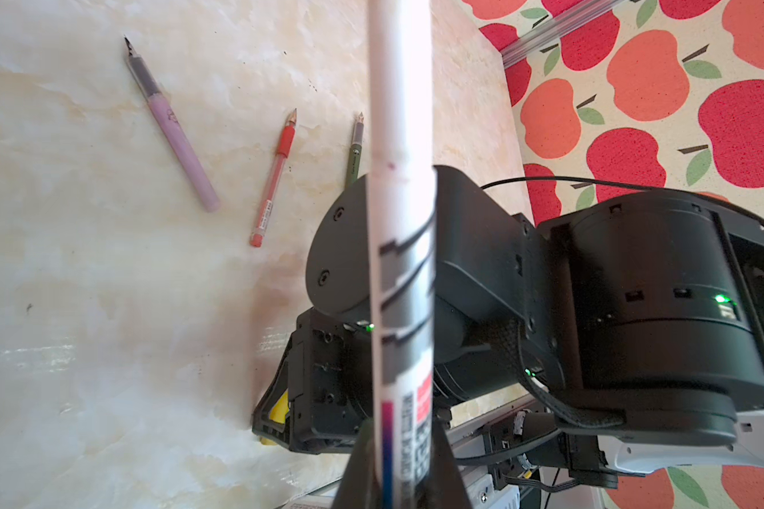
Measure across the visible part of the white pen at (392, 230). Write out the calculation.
Actual size ≈ 1.0 cm
Edge pixels: (367, 230), (435, 230)
Apparent size = 435 - 367 = 68 px
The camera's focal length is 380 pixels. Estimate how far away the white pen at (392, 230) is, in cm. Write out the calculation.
Depth = focal length * actual size / apparent size = 380 * 1.0 / 68 = 5.6 cm
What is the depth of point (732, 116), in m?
0.699
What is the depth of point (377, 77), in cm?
5.3
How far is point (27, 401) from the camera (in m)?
0.191
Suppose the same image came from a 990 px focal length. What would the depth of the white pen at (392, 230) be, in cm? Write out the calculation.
Depth = focal length * actual size / apparent size = 990 * 1.0 / 68 = 14.6 cm
